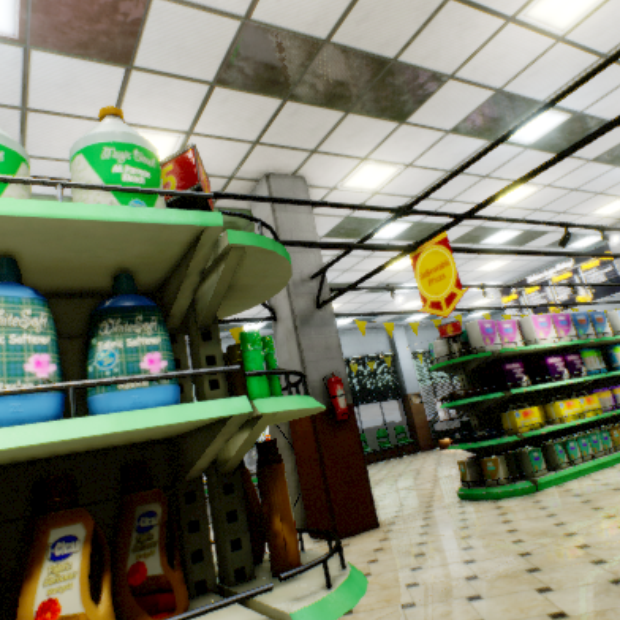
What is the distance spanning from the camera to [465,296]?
18.0 m

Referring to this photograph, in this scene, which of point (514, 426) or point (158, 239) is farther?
point (514, 426)

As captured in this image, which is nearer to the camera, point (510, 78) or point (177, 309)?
point (177, 309)

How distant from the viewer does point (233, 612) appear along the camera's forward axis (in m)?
1.52

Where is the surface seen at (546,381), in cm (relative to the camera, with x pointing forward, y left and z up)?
(784, -361, -108)

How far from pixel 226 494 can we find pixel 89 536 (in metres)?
0.66

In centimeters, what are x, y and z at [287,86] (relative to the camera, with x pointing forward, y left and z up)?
(563, 26, 253)

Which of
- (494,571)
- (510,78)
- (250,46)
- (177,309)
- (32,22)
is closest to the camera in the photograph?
(177,309)

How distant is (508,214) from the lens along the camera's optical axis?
10906 millimetres

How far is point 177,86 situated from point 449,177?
299 cm

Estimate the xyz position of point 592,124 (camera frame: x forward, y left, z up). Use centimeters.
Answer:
(783, -435, 289)

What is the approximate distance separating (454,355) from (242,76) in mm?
4910

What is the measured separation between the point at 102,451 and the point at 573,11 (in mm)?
6262

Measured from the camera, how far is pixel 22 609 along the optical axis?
4.08 ft

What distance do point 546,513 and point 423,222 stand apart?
6.32m

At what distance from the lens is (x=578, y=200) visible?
1089cm

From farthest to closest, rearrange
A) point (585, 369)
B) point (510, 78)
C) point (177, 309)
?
point (585, 369)
point (510, 78)
point (177, 309)

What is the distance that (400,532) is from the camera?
5925 millimetres

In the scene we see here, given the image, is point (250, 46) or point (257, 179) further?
point (257, 179)

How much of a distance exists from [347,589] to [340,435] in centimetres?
502

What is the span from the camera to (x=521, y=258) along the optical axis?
14551 mm

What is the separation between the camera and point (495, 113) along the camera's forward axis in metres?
7.00

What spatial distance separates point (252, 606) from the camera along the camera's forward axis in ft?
5.41
